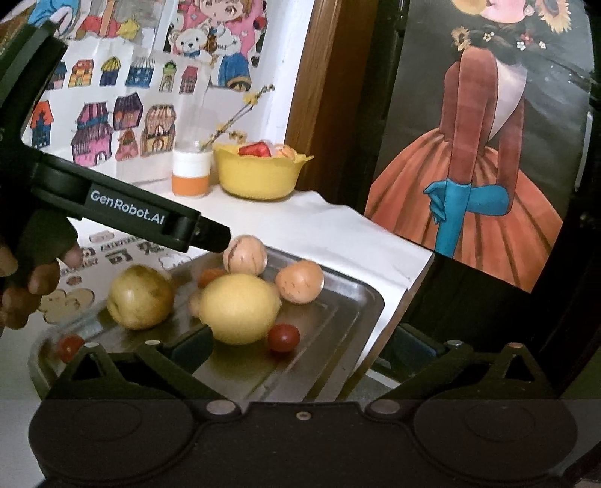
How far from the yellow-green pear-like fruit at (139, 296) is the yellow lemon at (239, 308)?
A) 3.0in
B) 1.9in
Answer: A)
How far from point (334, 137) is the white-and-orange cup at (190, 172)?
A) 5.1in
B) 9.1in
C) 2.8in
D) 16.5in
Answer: D)
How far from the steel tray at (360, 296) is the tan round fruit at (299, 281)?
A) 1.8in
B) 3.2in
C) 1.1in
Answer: B)
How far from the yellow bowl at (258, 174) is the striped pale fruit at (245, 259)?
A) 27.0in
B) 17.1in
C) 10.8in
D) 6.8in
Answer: C)
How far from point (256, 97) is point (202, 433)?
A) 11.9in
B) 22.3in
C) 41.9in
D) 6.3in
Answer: B)
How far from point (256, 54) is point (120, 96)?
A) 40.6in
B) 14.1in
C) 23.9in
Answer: B)
